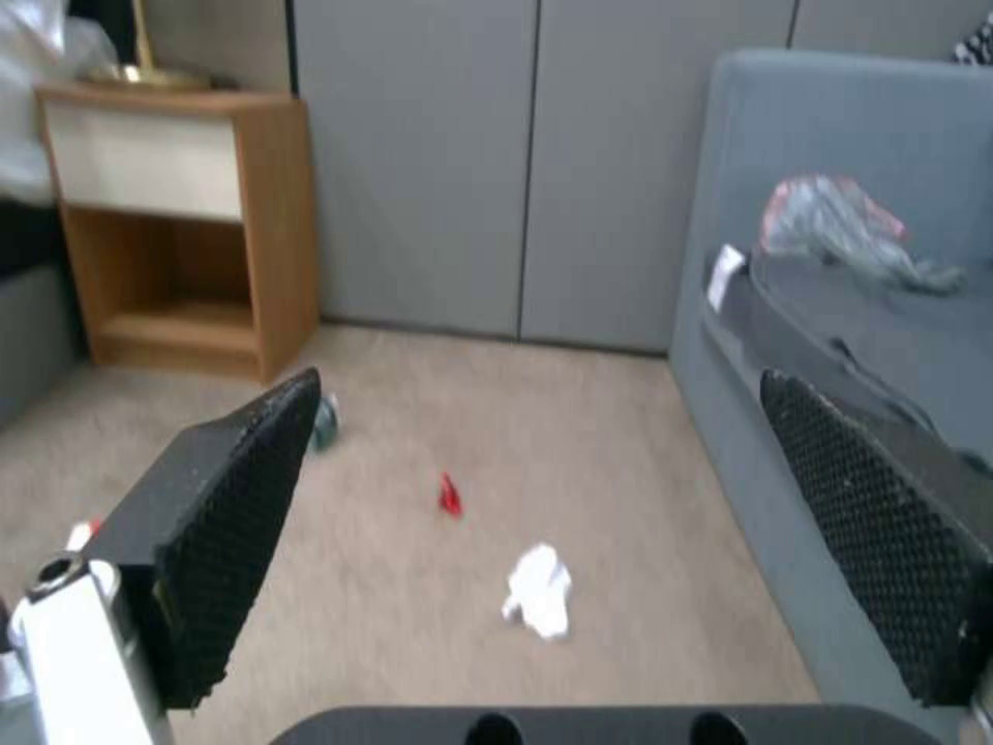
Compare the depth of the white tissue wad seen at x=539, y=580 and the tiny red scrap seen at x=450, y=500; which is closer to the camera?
I'd say the white tissue wad.
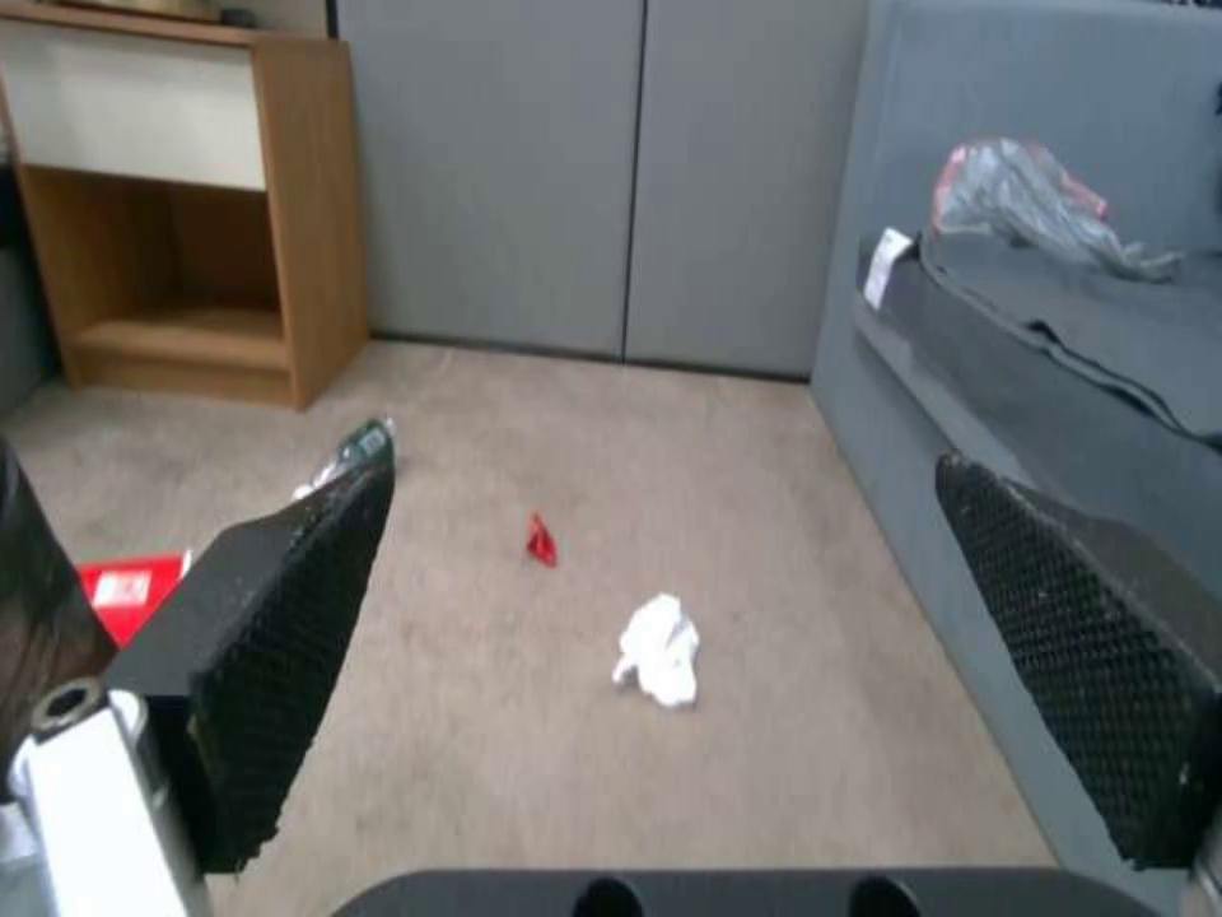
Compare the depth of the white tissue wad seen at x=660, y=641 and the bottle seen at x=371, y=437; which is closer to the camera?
I'd say the white tissue wad.
